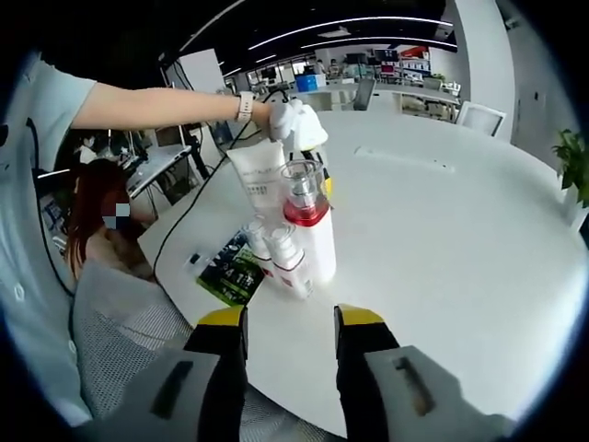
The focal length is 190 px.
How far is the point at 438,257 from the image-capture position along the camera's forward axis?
0.226 metres

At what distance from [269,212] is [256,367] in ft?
0.611

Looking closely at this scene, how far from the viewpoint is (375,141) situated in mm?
561

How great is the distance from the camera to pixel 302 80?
7.300 ft

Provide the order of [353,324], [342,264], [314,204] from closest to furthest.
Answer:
[353,324] < [314,204] < [342,264]

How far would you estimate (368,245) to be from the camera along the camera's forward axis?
0.279m

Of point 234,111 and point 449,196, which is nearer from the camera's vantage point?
point 234,111

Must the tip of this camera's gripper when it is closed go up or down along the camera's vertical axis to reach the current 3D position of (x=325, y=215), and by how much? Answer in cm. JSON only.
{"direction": "up", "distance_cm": 6.0}

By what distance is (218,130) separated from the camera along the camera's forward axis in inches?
131.05

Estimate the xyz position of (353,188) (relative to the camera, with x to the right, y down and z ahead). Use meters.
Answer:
(0.130, -0.068, 0.394)

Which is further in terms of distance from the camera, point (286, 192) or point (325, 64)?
point (325, 64)

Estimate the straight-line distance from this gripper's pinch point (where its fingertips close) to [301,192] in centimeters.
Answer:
8.8

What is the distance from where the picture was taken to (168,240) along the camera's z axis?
40.9 cm

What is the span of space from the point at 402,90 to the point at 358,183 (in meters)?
2.196

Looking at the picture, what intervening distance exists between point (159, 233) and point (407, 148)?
0.762 meters

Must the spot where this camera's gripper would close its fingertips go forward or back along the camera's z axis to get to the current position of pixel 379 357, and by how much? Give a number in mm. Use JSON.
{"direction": "back", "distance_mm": 72}

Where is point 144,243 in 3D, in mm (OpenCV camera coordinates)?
(-416, 65, 429)

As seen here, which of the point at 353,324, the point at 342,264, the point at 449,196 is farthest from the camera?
the point at 449,196

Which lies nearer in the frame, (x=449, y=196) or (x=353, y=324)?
(x=353, y=324)

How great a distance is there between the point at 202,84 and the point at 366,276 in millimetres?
4597

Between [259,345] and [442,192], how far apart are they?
435mm

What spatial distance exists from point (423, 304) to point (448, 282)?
5.5cm

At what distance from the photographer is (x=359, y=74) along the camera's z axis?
147.35 inches

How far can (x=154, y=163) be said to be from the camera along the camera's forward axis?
571mm

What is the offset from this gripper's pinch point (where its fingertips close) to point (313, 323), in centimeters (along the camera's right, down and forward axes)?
(1.4, 7.0, 8.4)

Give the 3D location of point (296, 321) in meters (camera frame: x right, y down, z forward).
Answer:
(0.005, 0.126, 0.218)

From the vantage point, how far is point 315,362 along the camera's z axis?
0.174 m
